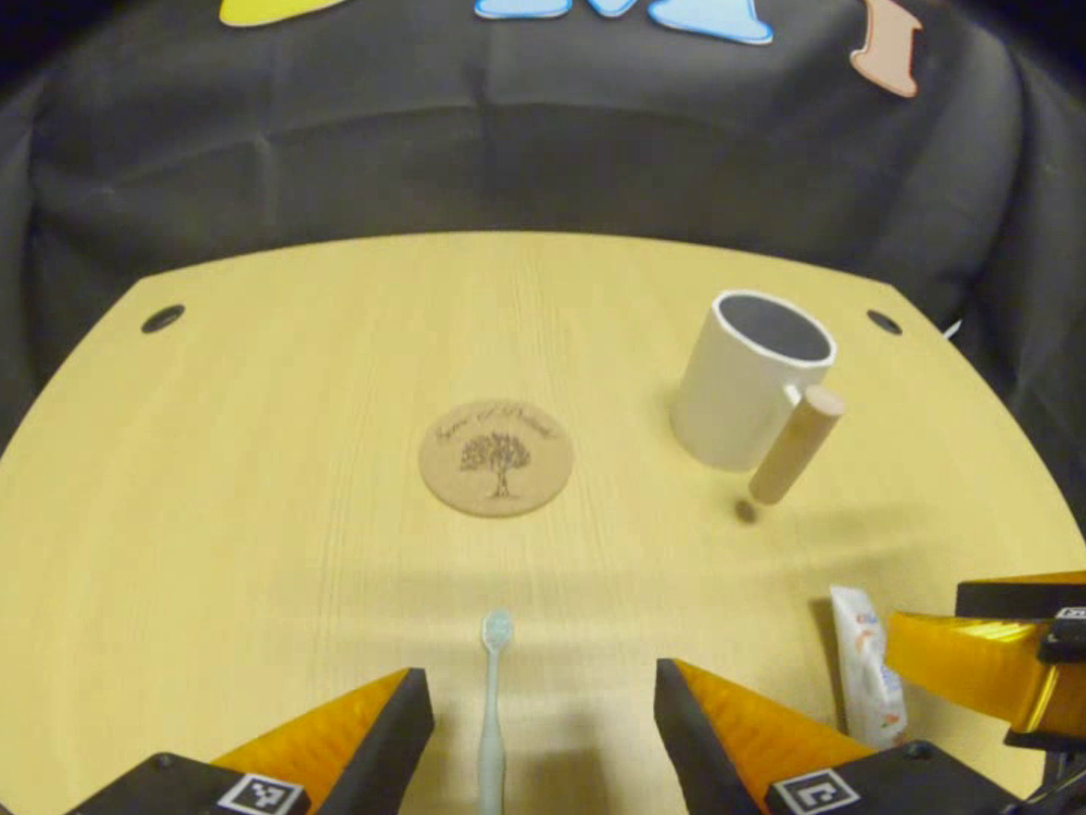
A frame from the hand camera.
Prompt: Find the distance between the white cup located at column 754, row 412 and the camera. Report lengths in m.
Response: 0.250 metres

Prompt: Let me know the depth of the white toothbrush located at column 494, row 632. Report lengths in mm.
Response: 217 millimetres

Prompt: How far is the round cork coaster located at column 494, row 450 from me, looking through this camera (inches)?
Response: 11.1 inches

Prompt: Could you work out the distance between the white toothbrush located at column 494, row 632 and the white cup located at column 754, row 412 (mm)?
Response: 194 millimetres

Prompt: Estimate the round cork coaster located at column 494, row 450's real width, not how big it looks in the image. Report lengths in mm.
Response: 90 millimetres

